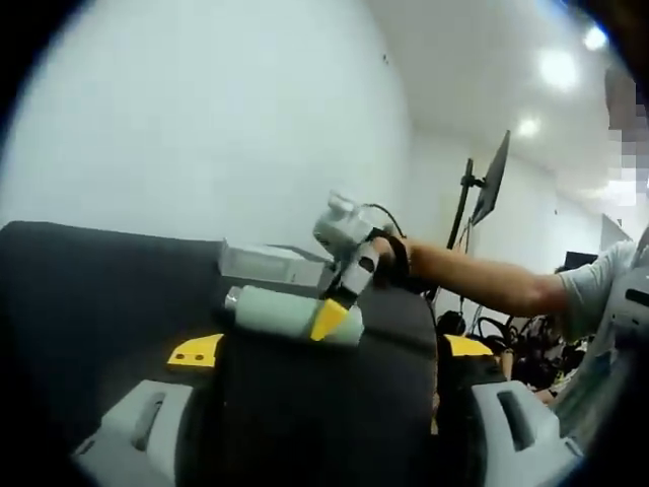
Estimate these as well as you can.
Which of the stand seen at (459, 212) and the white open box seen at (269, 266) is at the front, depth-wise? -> Measured from the camera, the closer of the stand seen at (459, 212) and the white open box seen at (269, 266) is the white open box.
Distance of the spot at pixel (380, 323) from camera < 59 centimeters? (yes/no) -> Yes.
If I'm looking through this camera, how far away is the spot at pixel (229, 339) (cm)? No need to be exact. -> The depth of the spot at pixel (229, 339) is 22 centimeters.
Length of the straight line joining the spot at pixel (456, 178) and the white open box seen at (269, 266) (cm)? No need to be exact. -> From the spot at pixel (456, 178) to the white open box seen at (269, 266) it is 251 centimeters.
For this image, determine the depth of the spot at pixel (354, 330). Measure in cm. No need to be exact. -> The z-distance from the camera to the spot at pixel (354, 330) is 24 centimeters.
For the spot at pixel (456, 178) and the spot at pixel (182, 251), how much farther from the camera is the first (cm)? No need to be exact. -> The camera's distance to the spot at pixel (456, 178) is greater than its distance to the spot at pixel (182, 251) by 171 centimeters.
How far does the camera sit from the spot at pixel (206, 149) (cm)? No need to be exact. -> From the lens, the spot at pixel (206, 149) is about 50 centimeters away.
